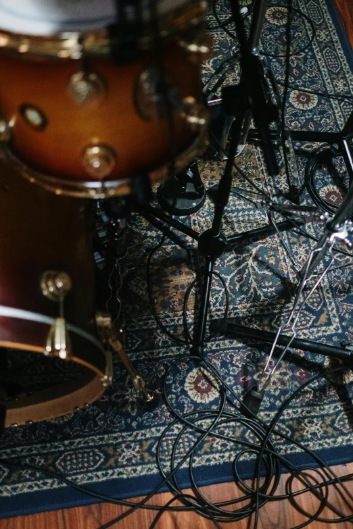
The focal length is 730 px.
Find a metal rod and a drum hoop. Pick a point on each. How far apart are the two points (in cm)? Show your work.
Metal rod: at (205, 301), depth: about 179.7 cm
Drum hoop: at (107, 186), depth: about 129.7 cm
Offset in the image plane: about 30.3 cm
Depth offset = 179.7 - 129.7 = 50.0 cm
Distance = sqrt(offset in the image plane^2 + depth offset^2) = sqrt(30.3^2 + 50.0^2) = 58.5 cm
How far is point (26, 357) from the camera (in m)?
1.800
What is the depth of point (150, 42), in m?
1.144
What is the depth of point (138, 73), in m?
1.164
